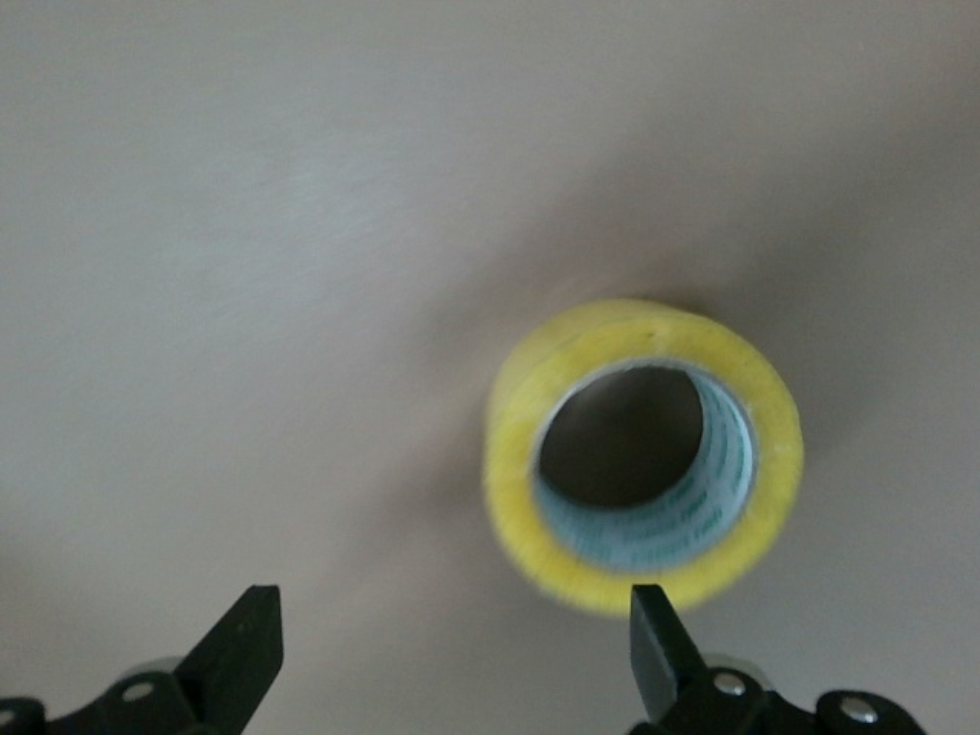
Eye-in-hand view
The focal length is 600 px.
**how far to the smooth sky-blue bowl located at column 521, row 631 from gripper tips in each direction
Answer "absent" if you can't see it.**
absent

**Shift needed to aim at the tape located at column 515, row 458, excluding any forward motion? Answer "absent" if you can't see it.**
right: 17 mm, up: 34 mm

